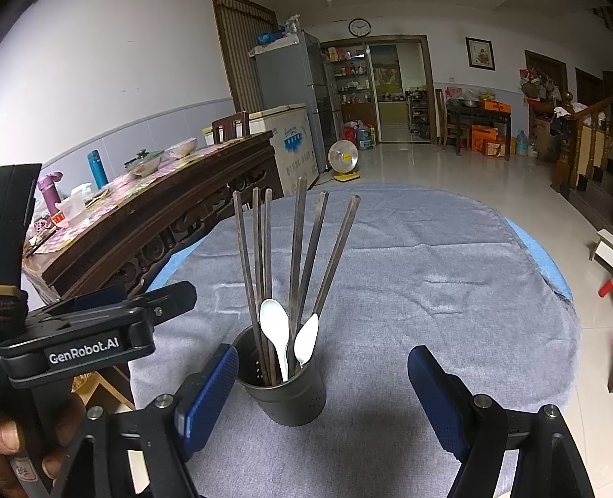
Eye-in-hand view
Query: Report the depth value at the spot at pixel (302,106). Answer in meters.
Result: 2.36 m.
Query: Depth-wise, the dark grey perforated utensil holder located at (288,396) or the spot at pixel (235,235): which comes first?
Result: The dark grey perforated utensil holder located at (288,396).
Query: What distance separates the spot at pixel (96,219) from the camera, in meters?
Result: 0.45 m.
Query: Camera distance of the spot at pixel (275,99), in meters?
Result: 2.74 m.
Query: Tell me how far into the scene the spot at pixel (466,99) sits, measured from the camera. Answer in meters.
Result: 2.93 m.
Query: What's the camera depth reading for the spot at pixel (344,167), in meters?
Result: 2.70 m.
